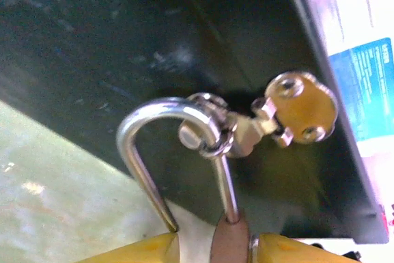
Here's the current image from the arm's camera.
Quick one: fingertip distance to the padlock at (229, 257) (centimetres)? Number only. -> 1.5
